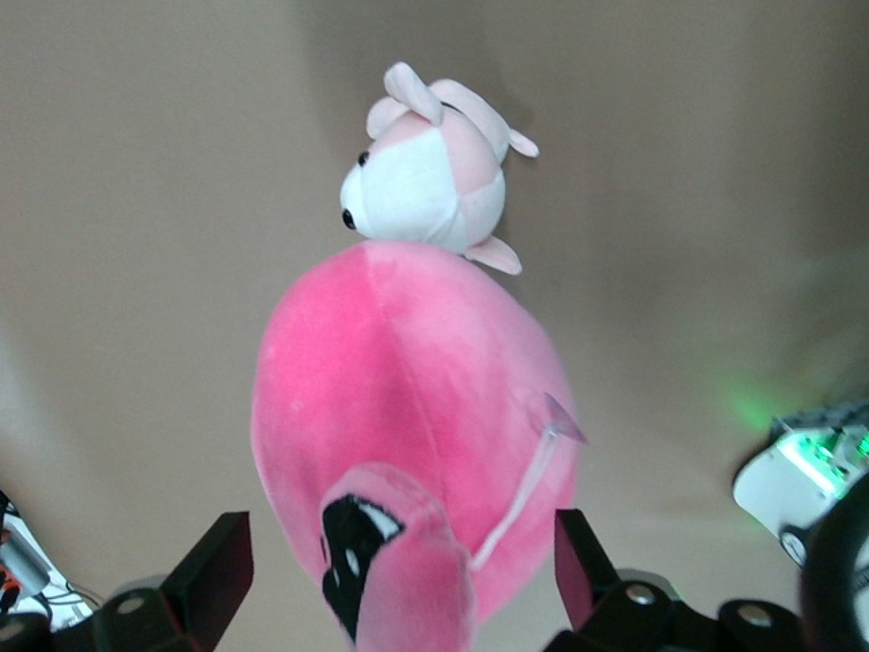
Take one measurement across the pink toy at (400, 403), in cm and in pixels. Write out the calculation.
Real size ≈ 15.4 cm
Edges: (328, 259), (500, 604)
Size in pixels = √((500 - 328)² + (604 - 259)²) = 385 px
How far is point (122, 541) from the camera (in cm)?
65.3
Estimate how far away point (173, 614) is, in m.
0.11
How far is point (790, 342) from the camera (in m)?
0.65
